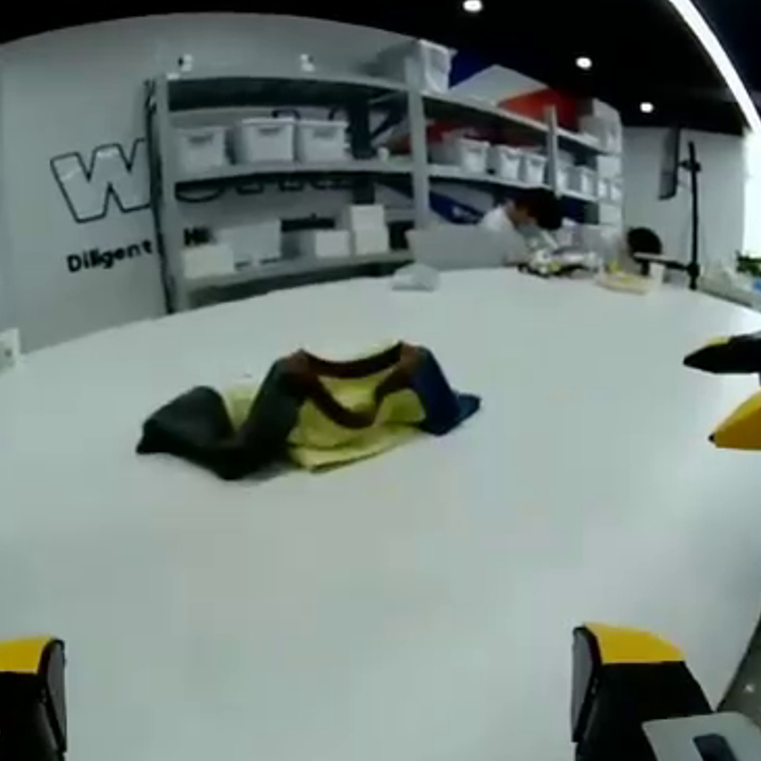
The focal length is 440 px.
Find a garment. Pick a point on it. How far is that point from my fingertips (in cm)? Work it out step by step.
Where the fingertips would meet: at (316, 605), depth ≈ 12.4 cm
Garment: at (320, 413), depth ≈ 38.7 cm
Ahead = object depth - fingertip depth = 38.7 - 12.4 = 26.3 cm
Right of the fingertips ≈ -0.2 cm
Down from the fingertips ≈ -6.9 cm
Straight-line distance = √(ahead² + right² + down²) = √(26.3² + (-0.2)² + (-6.9)²) = 27.2 cm
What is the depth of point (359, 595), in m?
0.247
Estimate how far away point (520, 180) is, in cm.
270.8
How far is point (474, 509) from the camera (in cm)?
30.7
